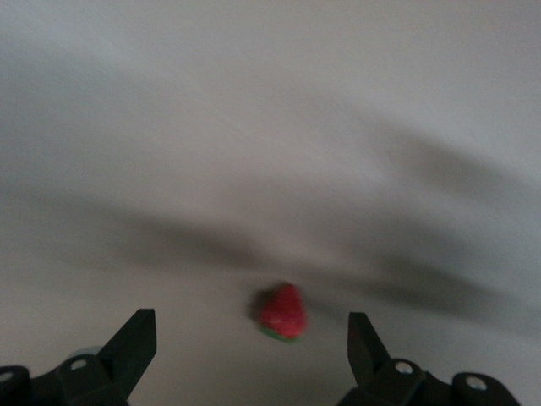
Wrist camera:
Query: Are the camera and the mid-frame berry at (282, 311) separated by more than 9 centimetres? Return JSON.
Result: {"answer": true}
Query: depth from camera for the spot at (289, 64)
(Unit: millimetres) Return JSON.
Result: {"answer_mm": 196}
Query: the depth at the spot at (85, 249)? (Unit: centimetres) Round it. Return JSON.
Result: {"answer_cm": 21}
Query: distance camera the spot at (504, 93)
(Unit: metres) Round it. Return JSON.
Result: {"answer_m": 0.22}
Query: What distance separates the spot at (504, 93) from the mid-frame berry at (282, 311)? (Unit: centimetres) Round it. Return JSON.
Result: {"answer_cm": 20}
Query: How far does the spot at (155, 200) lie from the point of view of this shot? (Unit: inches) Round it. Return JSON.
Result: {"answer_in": 8}
